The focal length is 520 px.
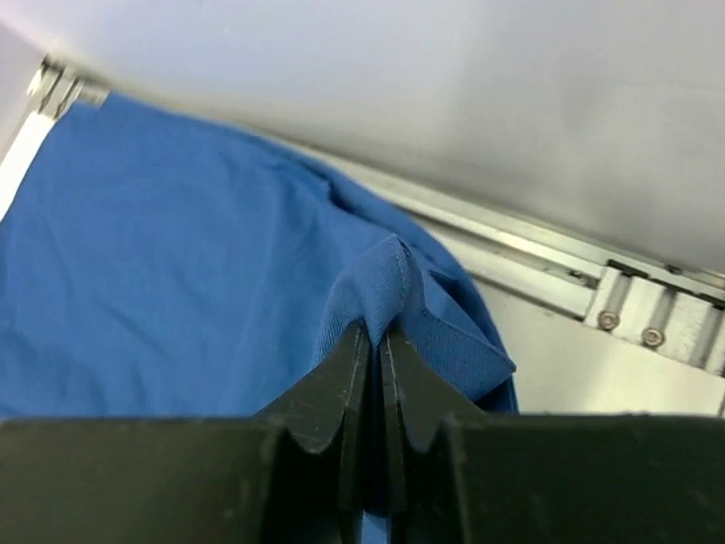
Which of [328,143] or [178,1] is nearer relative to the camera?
[178,1]

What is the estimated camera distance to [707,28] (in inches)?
6.51

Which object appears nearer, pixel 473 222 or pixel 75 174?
pixel 473 222

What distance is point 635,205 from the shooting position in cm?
30.9

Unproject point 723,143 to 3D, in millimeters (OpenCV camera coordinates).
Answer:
(157, -56, 219)

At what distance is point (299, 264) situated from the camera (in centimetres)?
41.3

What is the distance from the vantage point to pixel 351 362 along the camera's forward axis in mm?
109

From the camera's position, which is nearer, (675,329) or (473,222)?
(675,329)

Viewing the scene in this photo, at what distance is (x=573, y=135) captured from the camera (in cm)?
26.6

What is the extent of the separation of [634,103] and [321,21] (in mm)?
158

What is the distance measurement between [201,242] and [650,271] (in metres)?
0.353

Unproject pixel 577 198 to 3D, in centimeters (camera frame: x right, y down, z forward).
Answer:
(14.2, -4.8, 33.7)

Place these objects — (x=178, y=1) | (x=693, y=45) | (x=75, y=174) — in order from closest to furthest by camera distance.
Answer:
(x=693, y=45)
(x=178, y=1)
(x=75, y=174)

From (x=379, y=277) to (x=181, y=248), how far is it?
353mm

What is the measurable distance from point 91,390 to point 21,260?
165 millimetres

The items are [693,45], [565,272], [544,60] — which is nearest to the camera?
[693,45]

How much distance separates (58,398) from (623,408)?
1.473 ft

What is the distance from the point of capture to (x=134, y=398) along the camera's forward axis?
0.434 metres

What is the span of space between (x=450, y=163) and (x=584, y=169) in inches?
4.02

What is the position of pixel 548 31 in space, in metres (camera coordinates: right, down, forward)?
(0.074, -0.095, 0.200)

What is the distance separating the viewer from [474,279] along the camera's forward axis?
377mm

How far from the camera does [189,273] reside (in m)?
0.446

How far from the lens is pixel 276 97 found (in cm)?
39.8
